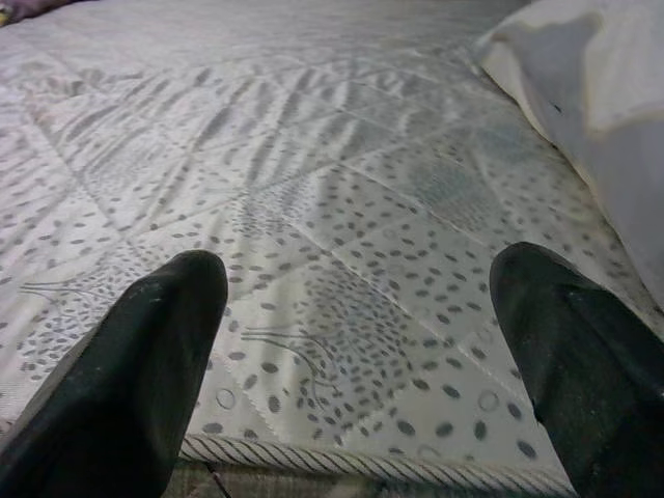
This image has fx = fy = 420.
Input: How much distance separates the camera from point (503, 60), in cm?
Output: 52.1 centimeters
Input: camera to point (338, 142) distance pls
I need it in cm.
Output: 42.7 centimeters
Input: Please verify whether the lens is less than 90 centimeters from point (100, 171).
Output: yes
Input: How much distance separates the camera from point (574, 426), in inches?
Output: 2.8 inches
